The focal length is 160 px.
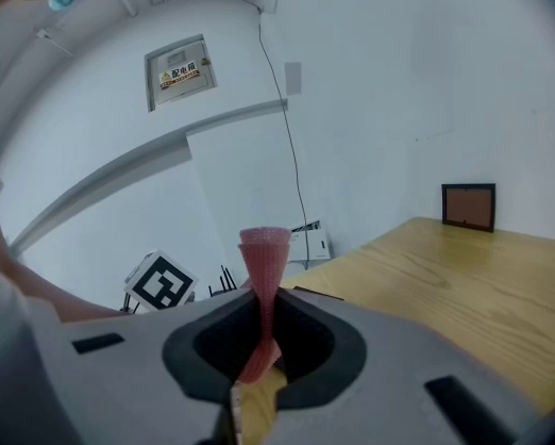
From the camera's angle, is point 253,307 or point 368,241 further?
point 368,241

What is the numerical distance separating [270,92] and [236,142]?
1.246ft

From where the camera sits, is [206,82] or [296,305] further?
[206,82]

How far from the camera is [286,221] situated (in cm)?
100.5

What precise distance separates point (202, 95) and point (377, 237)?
1.131 metres

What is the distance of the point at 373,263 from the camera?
0.338 m

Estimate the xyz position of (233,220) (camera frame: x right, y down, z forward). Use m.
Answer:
(-0.267, -0.008, 0.947)

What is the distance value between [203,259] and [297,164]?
35.00 inches

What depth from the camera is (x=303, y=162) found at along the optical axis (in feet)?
3.149

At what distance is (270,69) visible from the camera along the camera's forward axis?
766mm

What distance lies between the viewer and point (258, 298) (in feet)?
0.324

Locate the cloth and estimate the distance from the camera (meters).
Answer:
(267, 260), 0.102 meters

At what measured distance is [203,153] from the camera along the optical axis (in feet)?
2.777

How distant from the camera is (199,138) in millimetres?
824

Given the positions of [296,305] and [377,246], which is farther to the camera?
[377,246]

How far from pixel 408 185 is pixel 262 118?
0.858 metres

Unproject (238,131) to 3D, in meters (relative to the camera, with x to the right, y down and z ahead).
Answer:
(-0.231, -0.548, 0.858)

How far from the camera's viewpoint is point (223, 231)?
0.949 m
